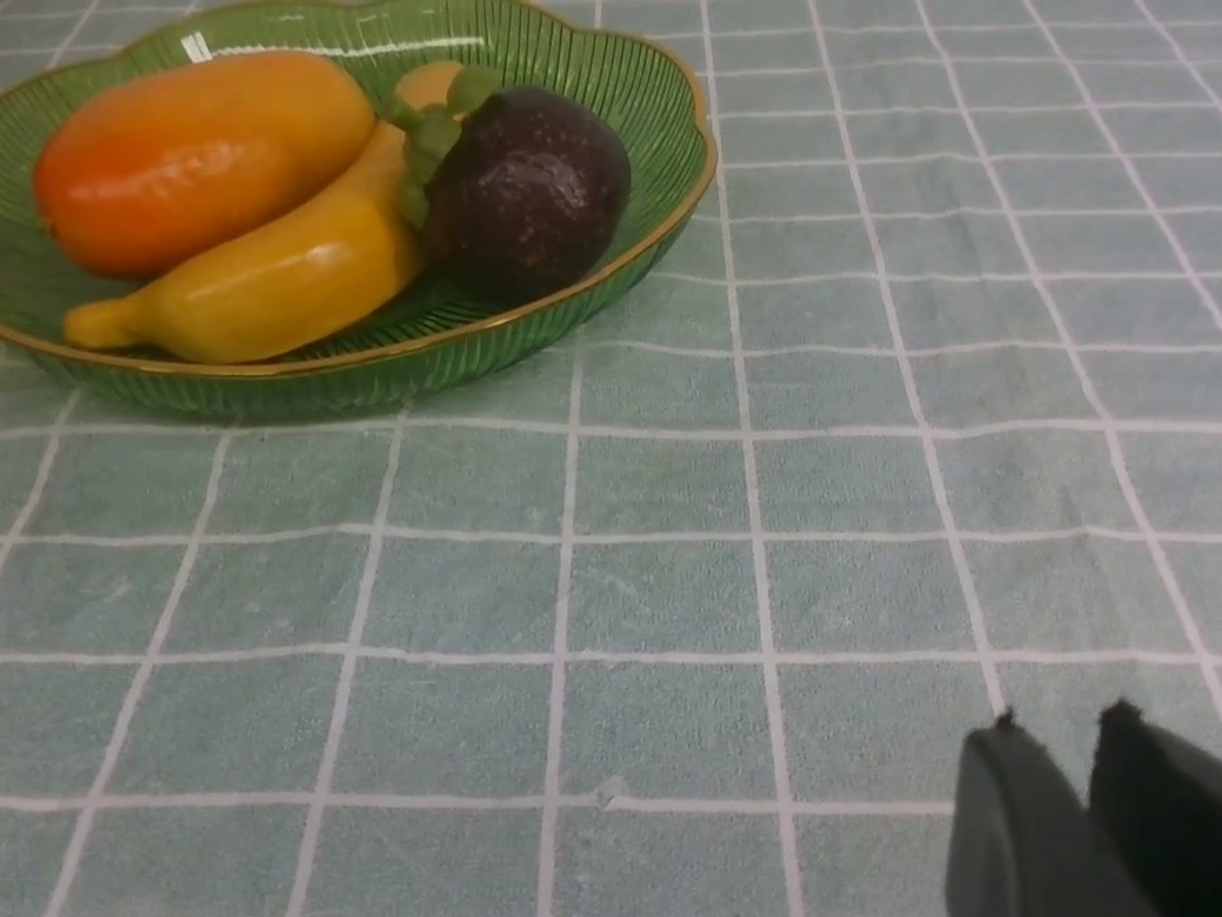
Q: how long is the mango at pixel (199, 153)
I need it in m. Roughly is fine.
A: 0.11 metres.
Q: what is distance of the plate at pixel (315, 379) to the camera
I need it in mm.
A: 321 millimetres.
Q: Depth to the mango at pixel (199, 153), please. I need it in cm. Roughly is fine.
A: 37 centimetres.
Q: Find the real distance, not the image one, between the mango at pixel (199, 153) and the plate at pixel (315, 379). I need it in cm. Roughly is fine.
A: 9 centimetres.
